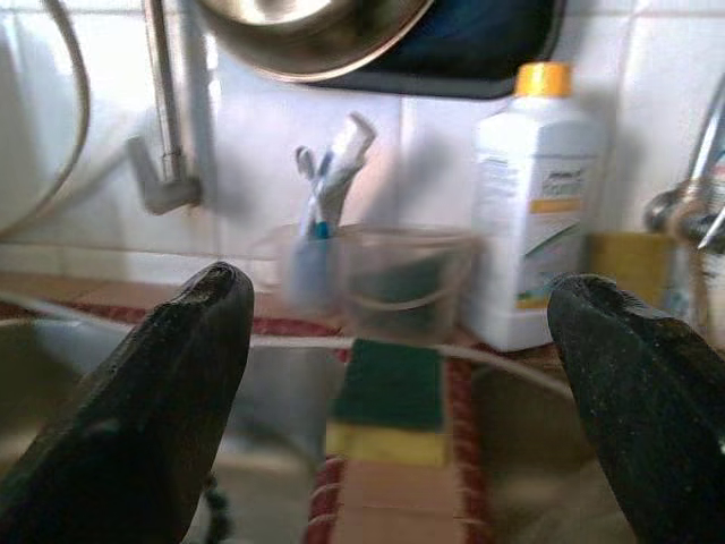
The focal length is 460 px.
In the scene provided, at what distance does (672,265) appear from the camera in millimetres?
406

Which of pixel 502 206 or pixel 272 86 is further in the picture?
pixel 272 86

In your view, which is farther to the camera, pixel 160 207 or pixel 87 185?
pixel 87 185

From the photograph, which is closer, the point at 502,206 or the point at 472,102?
the point at 502,206

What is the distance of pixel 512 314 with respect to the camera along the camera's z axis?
366 millimetres

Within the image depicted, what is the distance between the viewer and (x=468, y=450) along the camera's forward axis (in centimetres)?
27.1

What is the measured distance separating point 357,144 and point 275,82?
0.132m

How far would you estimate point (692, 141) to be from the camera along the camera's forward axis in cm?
40.3

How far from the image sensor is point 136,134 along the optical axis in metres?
0.460

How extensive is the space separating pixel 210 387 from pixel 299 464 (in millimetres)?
398

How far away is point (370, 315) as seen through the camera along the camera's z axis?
1.170ft

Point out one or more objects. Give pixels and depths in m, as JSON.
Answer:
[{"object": "sponge", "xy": [387, 399], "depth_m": 0.277}]

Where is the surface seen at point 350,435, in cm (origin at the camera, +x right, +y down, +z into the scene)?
(-0.6, 9.9, 26.0)

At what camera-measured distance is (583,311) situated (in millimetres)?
86

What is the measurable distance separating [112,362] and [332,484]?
0.688ft

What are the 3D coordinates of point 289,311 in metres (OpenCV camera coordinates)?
(-0.069, 0.046, 0.436)

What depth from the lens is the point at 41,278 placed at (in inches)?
20.15

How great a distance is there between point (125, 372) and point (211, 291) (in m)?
0.025
